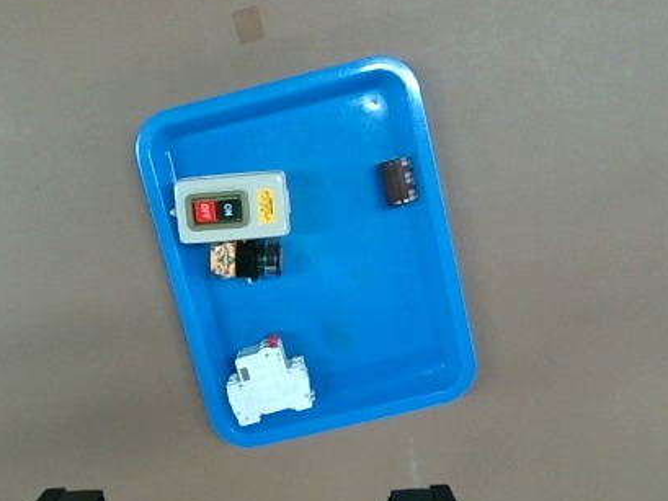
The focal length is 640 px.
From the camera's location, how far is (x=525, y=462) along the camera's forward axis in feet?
2.18

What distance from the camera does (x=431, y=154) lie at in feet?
1.93

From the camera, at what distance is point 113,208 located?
0.60 metres

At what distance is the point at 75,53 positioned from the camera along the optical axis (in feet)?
1.92

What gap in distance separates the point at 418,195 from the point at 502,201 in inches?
3.41

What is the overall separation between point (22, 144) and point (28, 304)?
6.21 inches

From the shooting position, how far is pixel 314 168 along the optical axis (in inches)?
24.03

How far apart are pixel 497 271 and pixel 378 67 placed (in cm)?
22.8

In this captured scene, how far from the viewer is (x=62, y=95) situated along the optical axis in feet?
1.93

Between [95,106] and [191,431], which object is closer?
[95,106]

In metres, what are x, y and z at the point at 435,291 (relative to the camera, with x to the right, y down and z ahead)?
(0.098, 0.041, 0.628)

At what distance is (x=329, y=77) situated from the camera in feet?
1.90

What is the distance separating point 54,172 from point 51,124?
45 millimetres

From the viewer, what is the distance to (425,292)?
632 millimetres

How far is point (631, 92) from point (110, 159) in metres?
0.50

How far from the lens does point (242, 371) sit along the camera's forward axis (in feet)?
1.96

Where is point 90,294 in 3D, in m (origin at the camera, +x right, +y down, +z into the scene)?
(-0.243, 0.044, 0.615)

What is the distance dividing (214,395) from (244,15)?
360 mm

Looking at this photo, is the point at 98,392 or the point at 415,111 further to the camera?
the point at 98,392

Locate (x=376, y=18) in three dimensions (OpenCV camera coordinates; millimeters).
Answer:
(38, -213, 597)

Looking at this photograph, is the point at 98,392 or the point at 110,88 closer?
the point at 110,88
